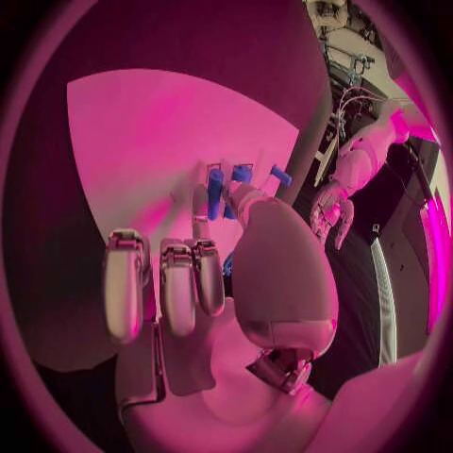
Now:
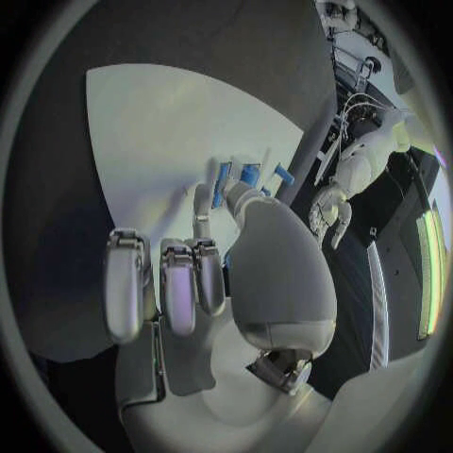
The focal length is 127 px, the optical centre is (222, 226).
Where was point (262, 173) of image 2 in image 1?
[256, 174]
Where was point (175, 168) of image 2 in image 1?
[163, 174]
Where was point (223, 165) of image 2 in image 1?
[210, 167]
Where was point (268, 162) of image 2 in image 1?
[262, 163]
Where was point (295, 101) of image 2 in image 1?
[288, 99]
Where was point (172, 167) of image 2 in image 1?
[160, 173]
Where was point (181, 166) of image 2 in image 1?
[170, 171]
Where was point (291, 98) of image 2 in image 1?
[283, 96]
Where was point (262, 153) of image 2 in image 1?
[255, 153]
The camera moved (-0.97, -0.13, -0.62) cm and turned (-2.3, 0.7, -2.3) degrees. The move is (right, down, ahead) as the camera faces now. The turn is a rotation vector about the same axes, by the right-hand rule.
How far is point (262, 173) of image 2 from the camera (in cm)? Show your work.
Match in image 1: (256, 174)
Lens distortion: too large to triangulate
Depth: about 22.0 cm
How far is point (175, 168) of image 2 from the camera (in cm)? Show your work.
Match in image 1: (163, 174)
Lens distortion: too large to triangulate
Depth: about 11.2 cm
